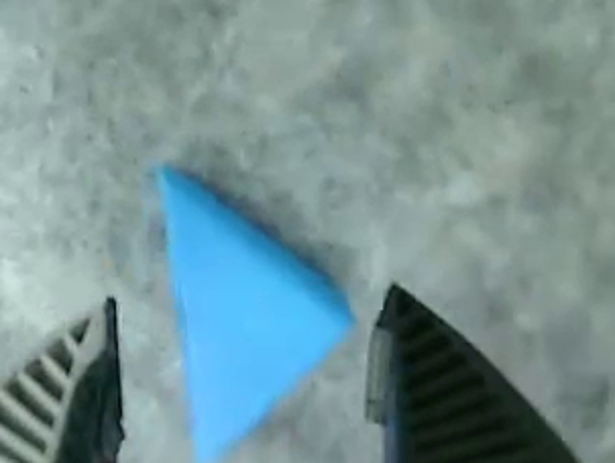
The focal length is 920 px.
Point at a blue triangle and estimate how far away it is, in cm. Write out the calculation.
Position in the image: (251, 304)
Edge pixels: (177, 321), (344, 298)
Apparent size = √((344 - 177)² + (321 - 298)²) = 169 px
True size ≈ 2.3 cm
Depth = focal length × true size / apparent size = 920 × 2.3 / 169 = 12.5 cm
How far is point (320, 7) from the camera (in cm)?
11.8
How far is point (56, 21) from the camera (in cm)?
11.4
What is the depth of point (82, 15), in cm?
11.5
